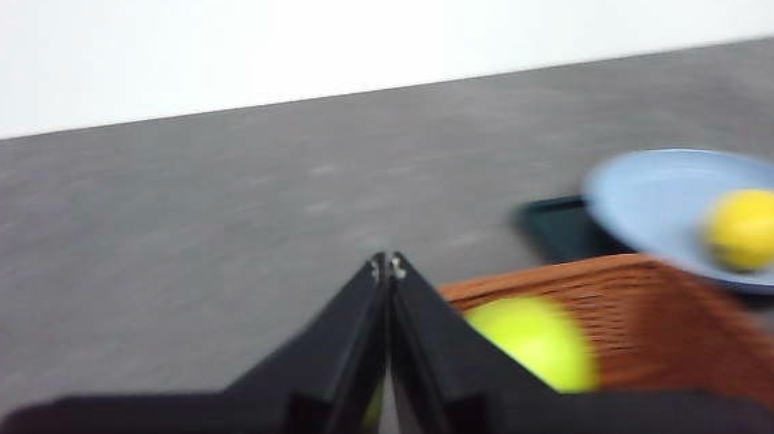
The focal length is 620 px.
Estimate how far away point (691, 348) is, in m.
0.37
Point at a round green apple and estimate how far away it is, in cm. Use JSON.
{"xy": [530, 328], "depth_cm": 32.0}
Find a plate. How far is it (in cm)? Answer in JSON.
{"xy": [651, 198], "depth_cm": 56.5}
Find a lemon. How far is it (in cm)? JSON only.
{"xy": [754, 225], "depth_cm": 45.4}
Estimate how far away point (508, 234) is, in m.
0.54
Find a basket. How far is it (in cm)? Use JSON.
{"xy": [664, 330], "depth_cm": 39.0}
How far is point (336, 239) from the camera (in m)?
0.53
